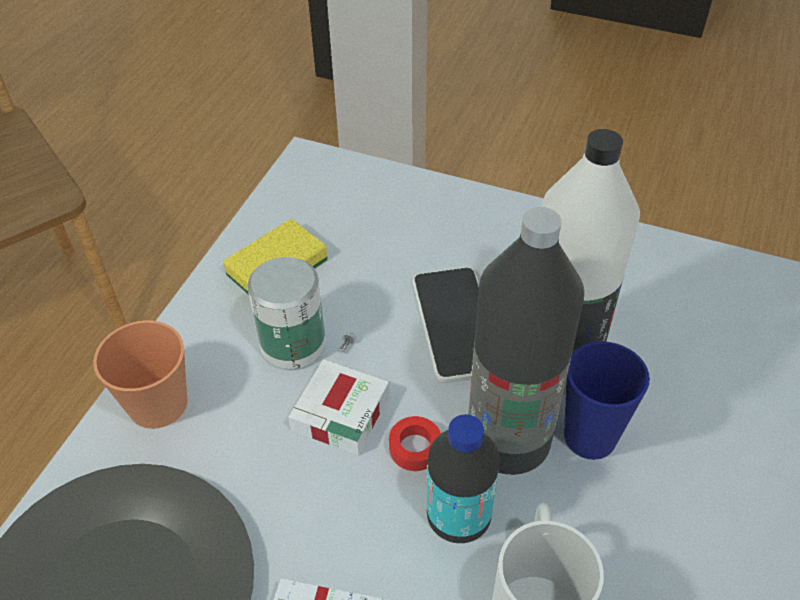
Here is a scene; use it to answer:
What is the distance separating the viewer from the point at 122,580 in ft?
2.640

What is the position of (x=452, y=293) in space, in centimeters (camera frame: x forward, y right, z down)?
(102.8, 6.2, -0.8)

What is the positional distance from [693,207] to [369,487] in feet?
5.861

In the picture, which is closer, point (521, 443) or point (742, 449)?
point (521, 443)

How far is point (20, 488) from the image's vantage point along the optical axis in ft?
6.035

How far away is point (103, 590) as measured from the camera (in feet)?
2.620

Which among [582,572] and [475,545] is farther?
[475,545]

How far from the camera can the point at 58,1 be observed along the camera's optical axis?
313.6 centimetres

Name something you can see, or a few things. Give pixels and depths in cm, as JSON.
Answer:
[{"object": "mug", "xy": [548, 563], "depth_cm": 77.7}, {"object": "cup", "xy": [605, 384], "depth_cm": 88.2}]

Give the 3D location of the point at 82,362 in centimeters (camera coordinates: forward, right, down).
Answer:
(205.8, -75.1, 14.8)

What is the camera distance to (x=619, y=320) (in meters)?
1.009

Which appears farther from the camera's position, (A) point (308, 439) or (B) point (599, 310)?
(A) point (308, 439)

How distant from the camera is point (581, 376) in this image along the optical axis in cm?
87.1

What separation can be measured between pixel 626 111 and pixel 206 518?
2.184 m

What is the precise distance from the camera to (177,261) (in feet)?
7.457

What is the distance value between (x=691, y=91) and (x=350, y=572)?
91.98 inches

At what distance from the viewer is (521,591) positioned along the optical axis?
0.794 meters

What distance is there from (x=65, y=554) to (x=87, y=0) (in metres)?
2.786
